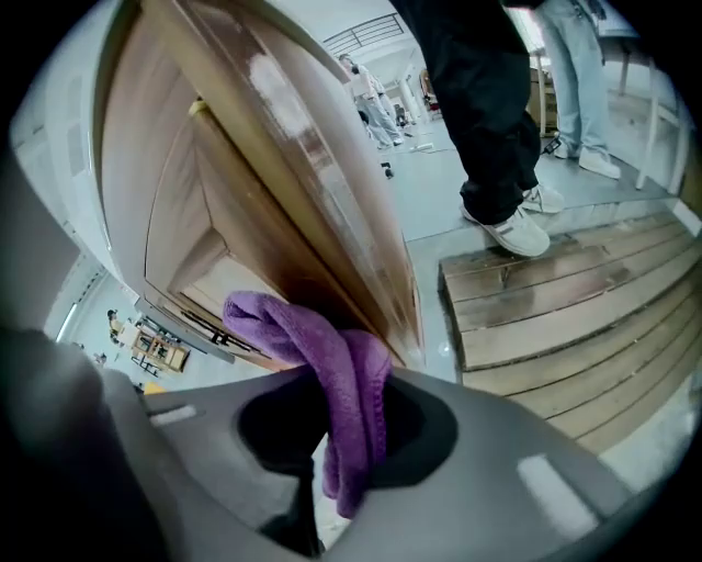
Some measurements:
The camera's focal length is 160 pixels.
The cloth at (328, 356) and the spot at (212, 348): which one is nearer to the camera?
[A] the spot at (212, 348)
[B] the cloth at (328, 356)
[B] the cloth at (328, 356)
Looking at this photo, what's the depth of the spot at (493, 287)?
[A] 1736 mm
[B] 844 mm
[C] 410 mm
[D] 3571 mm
[C] 410 mm
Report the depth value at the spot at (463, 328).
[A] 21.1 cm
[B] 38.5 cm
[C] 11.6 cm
[B] 38.5 cm
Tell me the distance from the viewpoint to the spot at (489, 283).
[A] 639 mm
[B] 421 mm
[B] 421 mm
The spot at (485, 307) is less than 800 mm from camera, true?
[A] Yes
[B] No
[A] Yes
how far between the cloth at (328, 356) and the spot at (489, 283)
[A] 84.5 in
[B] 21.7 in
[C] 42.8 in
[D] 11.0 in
[B] 21.7 in
